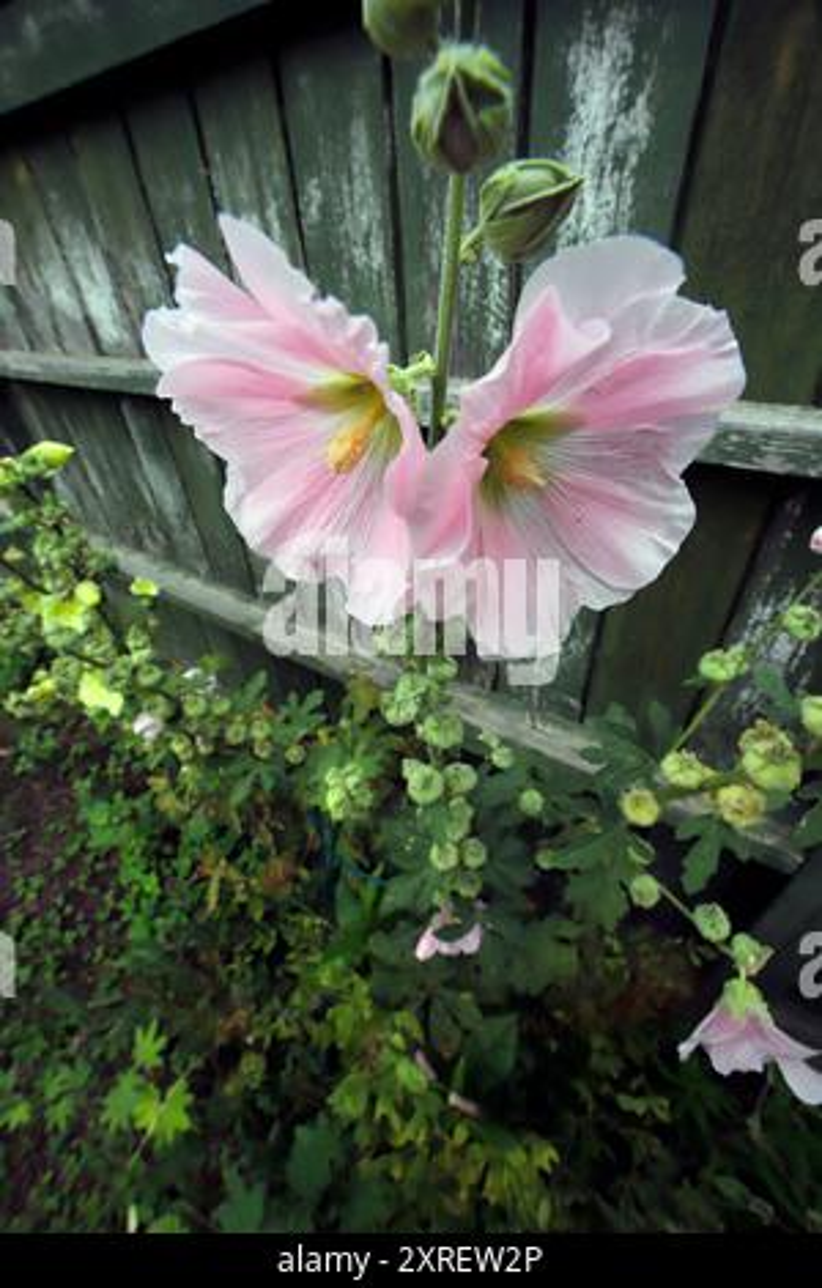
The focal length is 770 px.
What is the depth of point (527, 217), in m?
0.193
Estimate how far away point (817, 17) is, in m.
0.300
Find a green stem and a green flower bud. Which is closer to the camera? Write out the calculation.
Green stem: pixel (447, 302), depth: about 20.1 cm
Green flower bud: pixel (461, 108), depth: about 17.6 cm
Depths: 17.6 < 20.1
Closer: green flower bud
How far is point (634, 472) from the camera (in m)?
0.214
